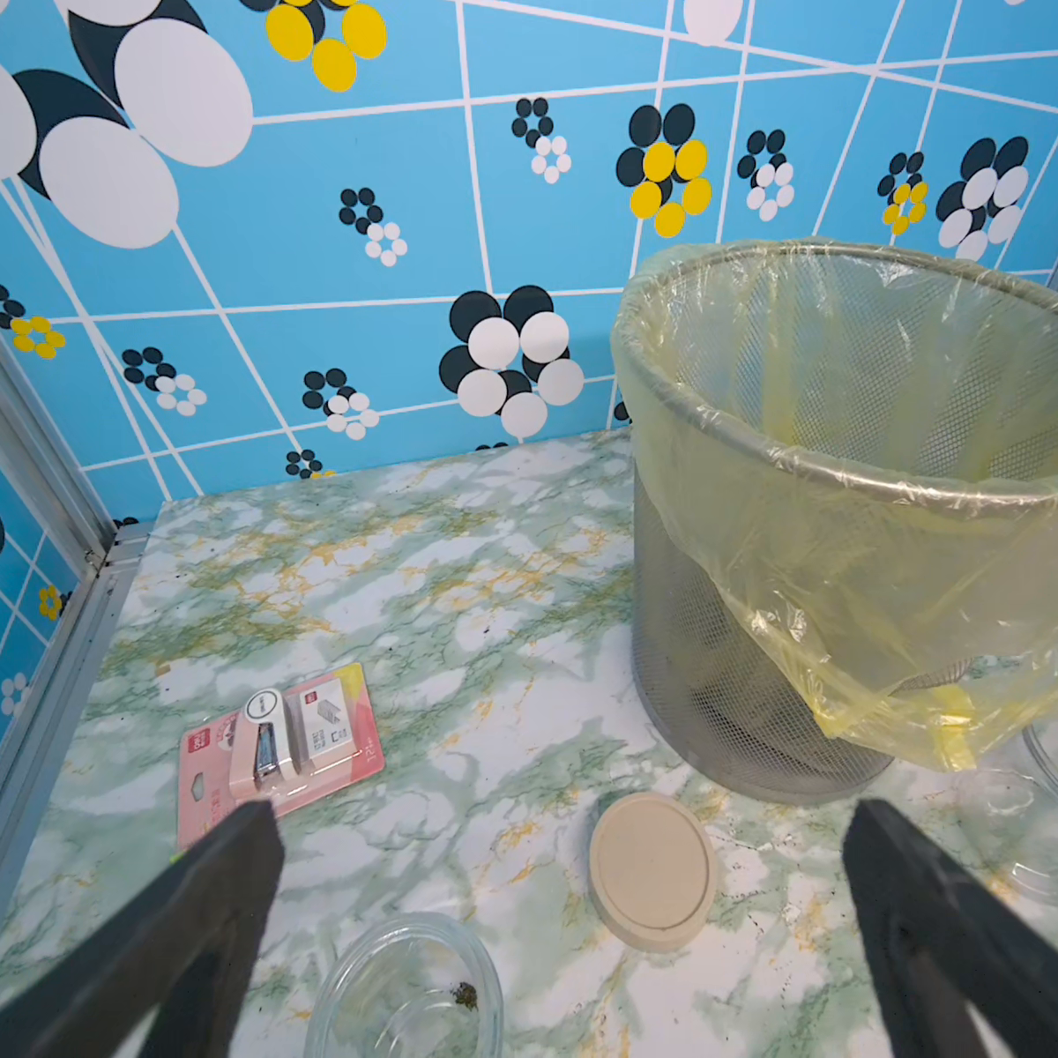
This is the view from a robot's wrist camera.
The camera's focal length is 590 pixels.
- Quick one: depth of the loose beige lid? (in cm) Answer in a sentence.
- The image puts the loose beige lid at a depth of 37 centimetres.
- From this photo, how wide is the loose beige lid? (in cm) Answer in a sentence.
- The loose beige lid is approximately 8 centimetres in width.
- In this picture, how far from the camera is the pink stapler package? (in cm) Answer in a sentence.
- Seen from the camera, the pink stapler package lies at a depth of 41 centimetres.
